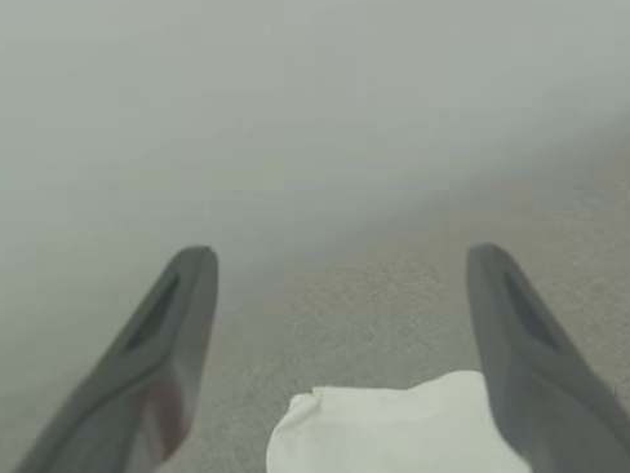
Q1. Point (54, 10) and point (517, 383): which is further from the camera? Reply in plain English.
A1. Point (54, 10), it's more distant.

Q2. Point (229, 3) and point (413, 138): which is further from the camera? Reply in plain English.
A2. Point (413, 138), it's more distant.

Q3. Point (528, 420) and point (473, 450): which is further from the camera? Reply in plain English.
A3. Point (473, 450), it's more distant.

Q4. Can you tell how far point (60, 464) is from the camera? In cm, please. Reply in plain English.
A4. I'd estimate 7.0 centimeters.

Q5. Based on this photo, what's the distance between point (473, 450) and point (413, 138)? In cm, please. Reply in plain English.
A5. The distance is about 33.4 centimeters.

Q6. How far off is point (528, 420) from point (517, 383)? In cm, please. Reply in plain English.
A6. Roughly 0.5 centimeters.

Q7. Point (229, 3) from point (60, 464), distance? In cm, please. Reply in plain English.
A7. Looks like 40.2 centimeters.

